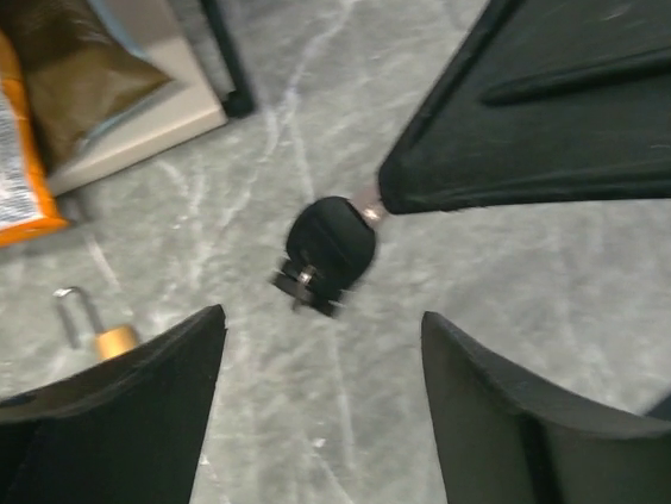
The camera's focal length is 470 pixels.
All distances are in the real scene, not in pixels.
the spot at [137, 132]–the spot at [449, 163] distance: 37.4 centimetres
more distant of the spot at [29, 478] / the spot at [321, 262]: The spot at [321, 262]
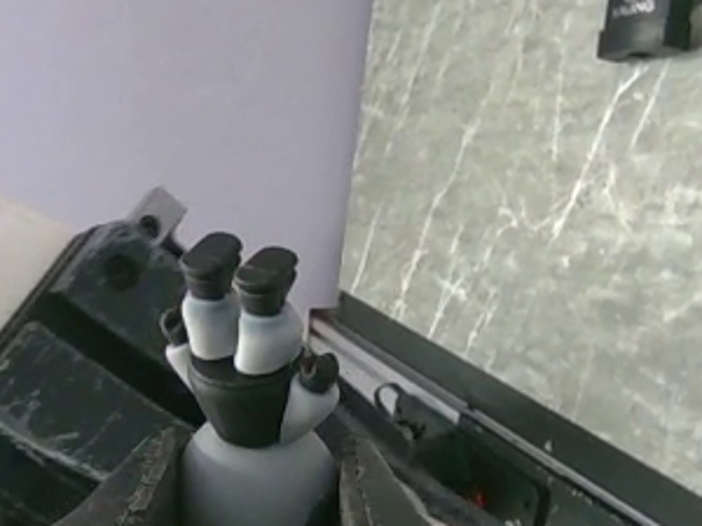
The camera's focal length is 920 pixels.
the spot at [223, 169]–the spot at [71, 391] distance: 72.1 centimetres
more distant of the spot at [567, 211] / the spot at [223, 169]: The spot at [223, 169]
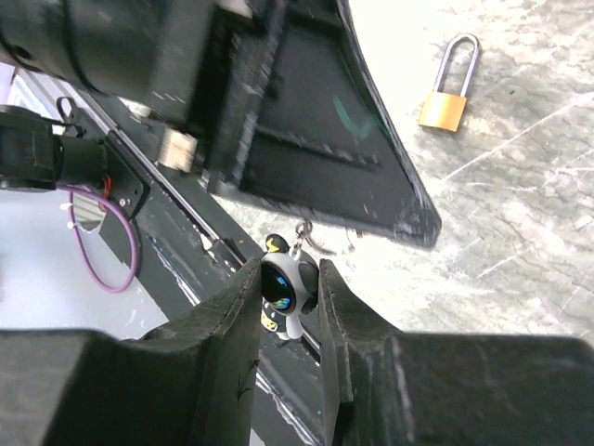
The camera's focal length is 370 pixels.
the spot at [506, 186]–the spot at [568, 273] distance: 7.3 centimetres
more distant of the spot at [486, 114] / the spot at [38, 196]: The spot at [38, 196]
